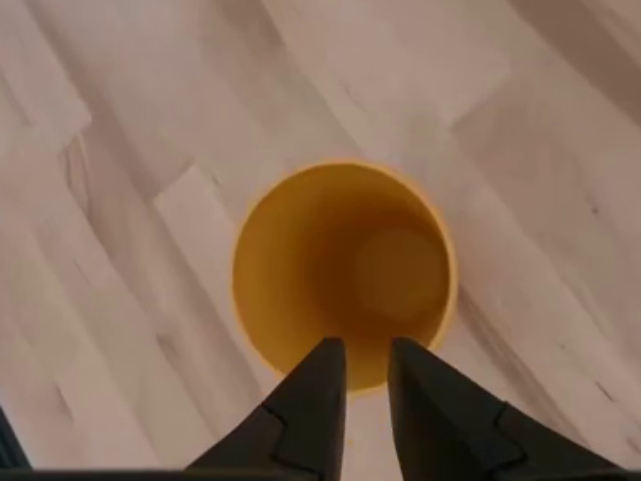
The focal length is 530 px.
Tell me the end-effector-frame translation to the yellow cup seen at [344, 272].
right 0.1 cm, down 5.6 cm, forward 19.5 cm
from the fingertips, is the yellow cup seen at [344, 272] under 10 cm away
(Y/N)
N
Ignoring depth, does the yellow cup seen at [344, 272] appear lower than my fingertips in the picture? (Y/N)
N
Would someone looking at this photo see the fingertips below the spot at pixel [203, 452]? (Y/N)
N
